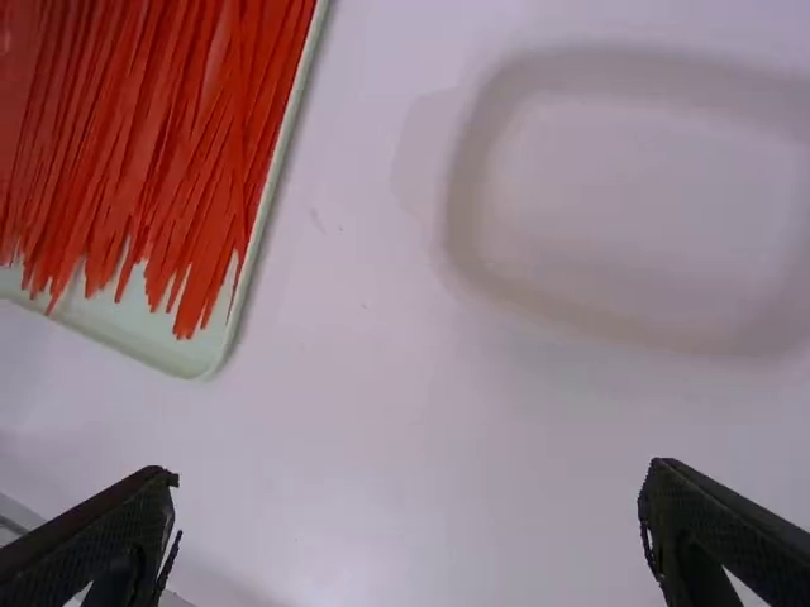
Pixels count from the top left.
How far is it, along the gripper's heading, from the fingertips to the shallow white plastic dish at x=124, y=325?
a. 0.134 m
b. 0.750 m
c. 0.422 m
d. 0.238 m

d. 0.238 m

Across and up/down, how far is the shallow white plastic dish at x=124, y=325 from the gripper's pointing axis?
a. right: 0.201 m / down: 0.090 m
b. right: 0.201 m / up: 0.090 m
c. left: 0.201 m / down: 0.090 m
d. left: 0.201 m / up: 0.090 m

c. left: 0.201 m / down: 0.090 m

